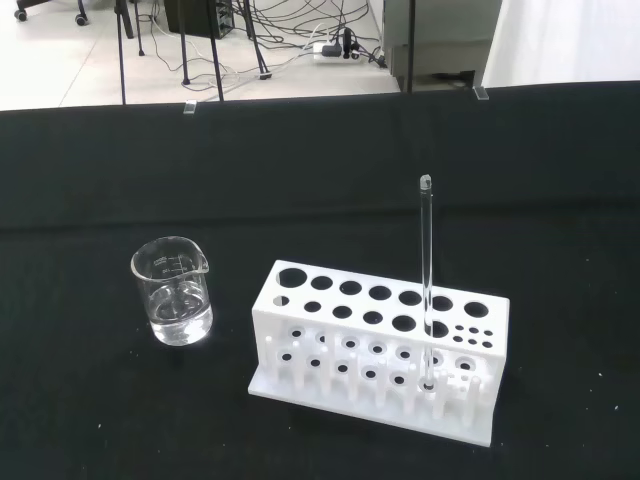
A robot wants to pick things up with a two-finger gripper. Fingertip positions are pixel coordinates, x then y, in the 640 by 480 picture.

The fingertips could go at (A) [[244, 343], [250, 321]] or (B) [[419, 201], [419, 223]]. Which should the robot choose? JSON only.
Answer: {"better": "B", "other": "finger_hits_object"}

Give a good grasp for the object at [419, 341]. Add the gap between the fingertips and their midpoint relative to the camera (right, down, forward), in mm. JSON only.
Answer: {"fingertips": [[382, 363], [387, 294]], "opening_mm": 87, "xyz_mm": [59, 82, 578]}

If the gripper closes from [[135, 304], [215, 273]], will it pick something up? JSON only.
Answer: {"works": true}

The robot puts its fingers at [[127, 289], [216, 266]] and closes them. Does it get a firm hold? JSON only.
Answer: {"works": true}

